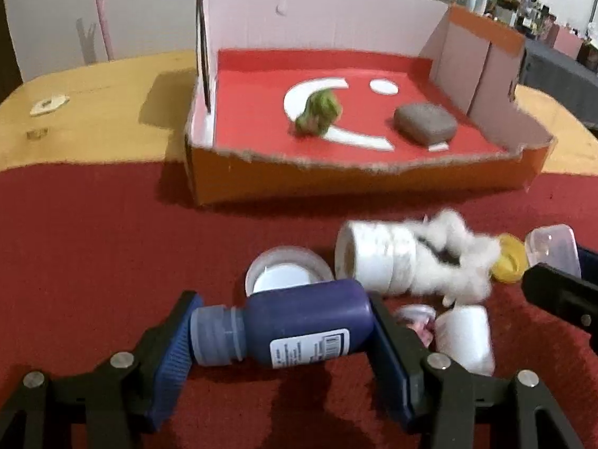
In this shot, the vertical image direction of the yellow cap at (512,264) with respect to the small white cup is up.
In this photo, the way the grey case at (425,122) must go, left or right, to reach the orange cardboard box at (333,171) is left.
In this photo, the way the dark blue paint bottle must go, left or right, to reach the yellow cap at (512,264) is right.
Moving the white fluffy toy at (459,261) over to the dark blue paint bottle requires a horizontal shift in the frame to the left.
